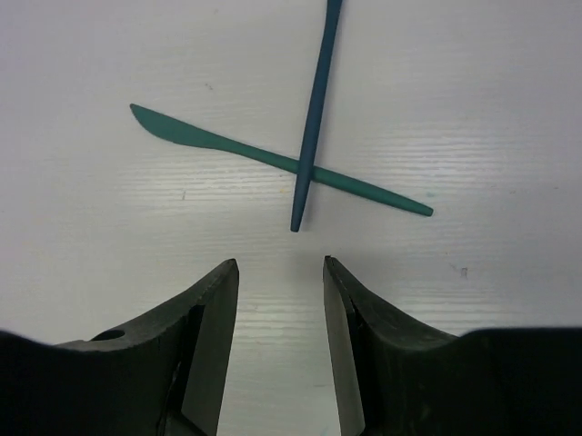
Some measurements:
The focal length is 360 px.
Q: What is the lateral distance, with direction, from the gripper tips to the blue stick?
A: right 1.1 inches
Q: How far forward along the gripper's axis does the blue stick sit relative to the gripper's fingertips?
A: 5.4 inches
